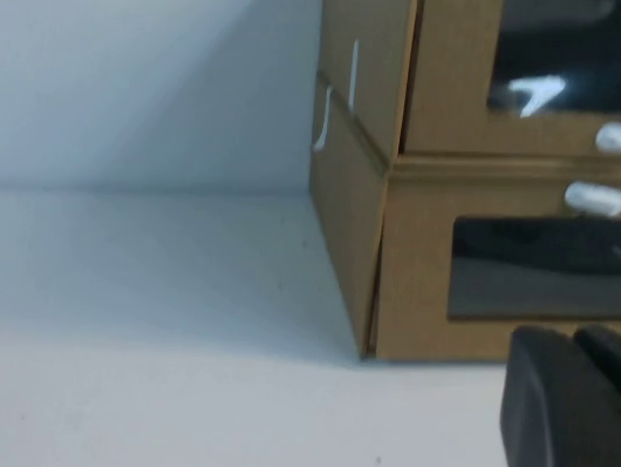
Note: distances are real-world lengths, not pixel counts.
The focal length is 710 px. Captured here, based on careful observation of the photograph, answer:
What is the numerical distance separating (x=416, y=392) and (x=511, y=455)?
347 millimetres

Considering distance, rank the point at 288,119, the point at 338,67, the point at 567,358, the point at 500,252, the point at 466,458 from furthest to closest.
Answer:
the point at 288,119, the point at 338,67, the point at 500,252, the point at 466,458, the point at 567,358

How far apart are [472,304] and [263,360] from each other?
0.144 m

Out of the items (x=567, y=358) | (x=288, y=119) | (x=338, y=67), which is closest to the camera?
(x=567, y=358)

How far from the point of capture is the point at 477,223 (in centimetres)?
45.7

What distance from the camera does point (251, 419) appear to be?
41.4cm

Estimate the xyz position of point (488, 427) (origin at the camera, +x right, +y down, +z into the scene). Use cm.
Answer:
(10.4, 11.5, 42.6)

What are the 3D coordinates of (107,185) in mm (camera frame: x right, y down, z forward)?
(-212, -50, 736)

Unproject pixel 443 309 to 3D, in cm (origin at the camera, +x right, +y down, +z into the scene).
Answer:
(8.7, 4.9, 46.6)

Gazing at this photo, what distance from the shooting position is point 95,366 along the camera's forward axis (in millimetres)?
453

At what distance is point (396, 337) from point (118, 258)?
256 mm

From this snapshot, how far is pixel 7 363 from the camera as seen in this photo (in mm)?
450

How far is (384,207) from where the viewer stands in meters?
0.434

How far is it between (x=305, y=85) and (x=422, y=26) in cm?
32.9

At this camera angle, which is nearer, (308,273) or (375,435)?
(375,435)

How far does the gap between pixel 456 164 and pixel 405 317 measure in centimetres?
10.6

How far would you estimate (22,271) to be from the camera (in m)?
0.564

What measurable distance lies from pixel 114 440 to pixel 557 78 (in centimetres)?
32.6

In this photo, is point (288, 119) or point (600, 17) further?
point (288, 119)

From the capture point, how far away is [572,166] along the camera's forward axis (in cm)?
44.0

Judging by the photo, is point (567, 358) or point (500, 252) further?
point (500, 252)

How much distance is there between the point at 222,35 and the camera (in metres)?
0.686

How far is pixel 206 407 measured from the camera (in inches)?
16.60
